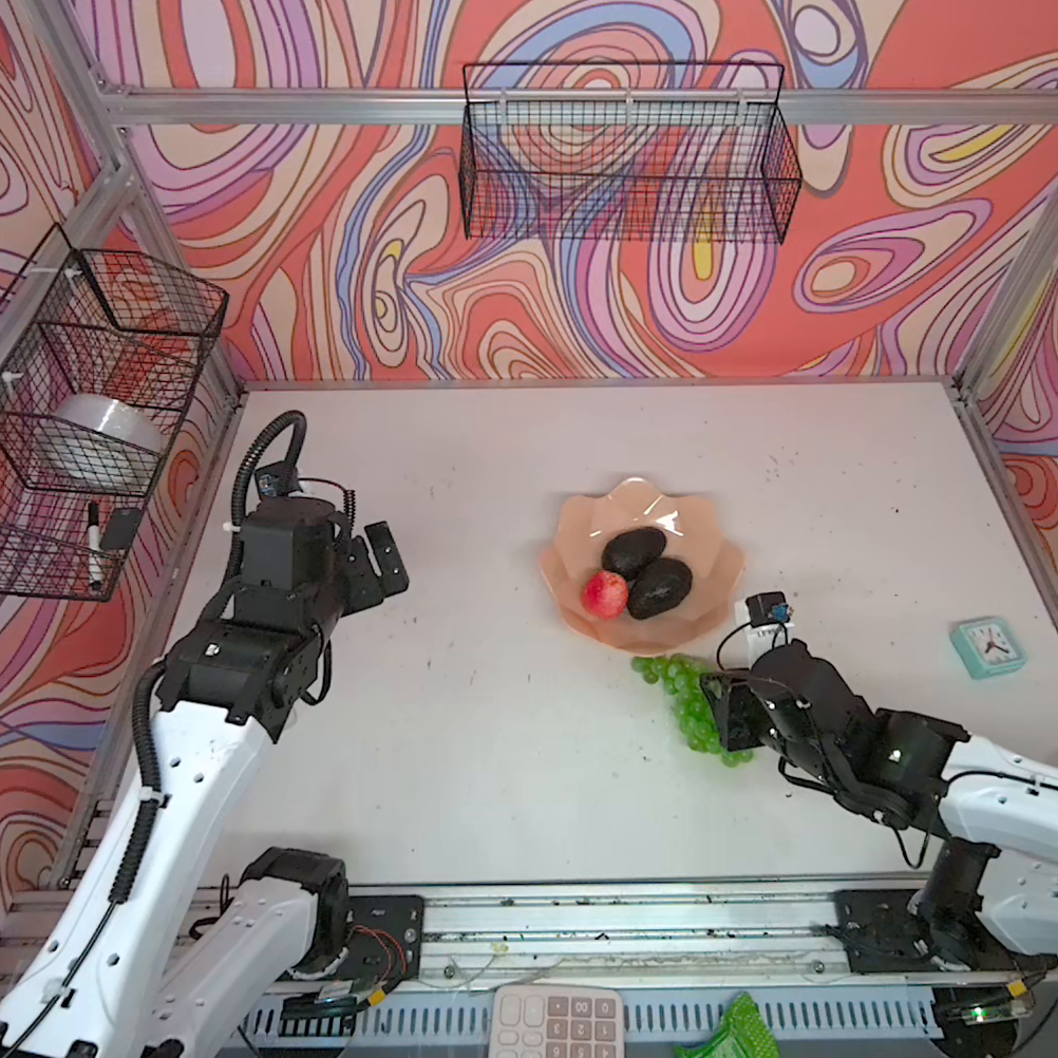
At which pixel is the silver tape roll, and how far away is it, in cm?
(116, 415), 75.2 cm
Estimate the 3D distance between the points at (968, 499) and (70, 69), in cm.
126.0
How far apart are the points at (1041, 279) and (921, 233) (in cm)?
19.1
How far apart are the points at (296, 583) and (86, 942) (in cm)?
22.9
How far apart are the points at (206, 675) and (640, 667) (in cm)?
53.9
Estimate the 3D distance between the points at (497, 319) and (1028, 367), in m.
0.792
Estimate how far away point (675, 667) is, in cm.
89.0
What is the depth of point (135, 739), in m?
0.461
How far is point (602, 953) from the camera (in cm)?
74.4
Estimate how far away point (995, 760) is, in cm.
56.2
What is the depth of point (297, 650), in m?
0.530
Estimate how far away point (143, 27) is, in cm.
86.2
